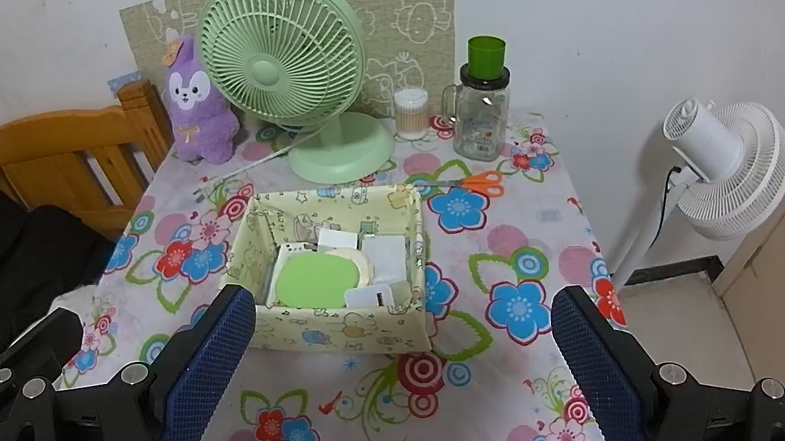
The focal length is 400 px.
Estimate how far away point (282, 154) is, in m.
0.673
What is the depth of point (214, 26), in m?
0.407
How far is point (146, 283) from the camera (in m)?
0.470
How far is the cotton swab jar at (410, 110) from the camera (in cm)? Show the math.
True span ~ 8.8 cm
Endpoints: (410, 87), (412, 138)
Apparent span = sqrt((412 - 410)**2 + (138 - 87)**2) = 51 px
Distance from the camera = focal length * true span / apparent span = 400 * 8.8 / 51 = 69.0 cm
